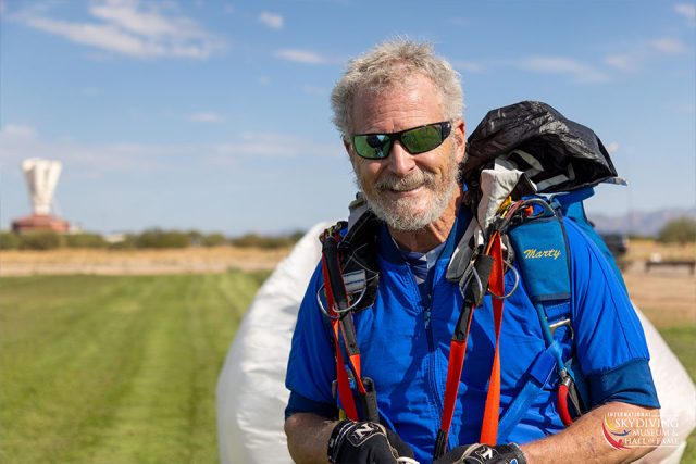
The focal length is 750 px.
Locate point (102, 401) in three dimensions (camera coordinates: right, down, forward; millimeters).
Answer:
(-2431, 1682, 7449)

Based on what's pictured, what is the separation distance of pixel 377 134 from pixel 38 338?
10656mm

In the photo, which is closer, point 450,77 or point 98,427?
point 450,77

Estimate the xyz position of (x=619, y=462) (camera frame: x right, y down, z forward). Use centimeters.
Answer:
(73, 62, 202)

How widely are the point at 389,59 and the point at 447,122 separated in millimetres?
253

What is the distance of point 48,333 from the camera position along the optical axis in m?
12.1

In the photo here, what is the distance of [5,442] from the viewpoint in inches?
244

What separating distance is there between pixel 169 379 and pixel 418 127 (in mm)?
6771

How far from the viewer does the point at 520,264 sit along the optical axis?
2.07 metres

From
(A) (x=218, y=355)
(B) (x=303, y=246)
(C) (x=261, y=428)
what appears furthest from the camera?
(A) (x=218, y=355)

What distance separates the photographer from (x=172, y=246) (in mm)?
60281

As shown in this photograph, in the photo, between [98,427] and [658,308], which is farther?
[658,308]

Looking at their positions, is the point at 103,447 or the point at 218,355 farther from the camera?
the point at 218,355

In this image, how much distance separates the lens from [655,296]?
1578 cm

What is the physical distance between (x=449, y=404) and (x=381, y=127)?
2.68 feet

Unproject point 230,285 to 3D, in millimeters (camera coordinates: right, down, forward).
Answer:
(-3484, 1573, 22188)

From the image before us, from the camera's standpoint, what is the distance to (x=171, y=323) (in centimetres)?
1327

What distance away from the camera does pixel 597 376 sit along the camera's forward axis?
78.2 inches

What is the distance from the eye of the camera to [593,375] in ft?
6.56

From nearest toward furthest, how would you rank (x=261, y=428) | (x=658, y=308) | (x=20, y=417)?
(x=261, y=428), (x=20, y=417), (x=658, y=308)

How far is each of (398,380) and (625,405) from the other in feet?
2.00

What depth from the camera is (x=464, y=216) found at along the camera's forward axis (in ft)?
7.50

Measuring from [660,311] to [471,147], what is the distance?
11630 mm
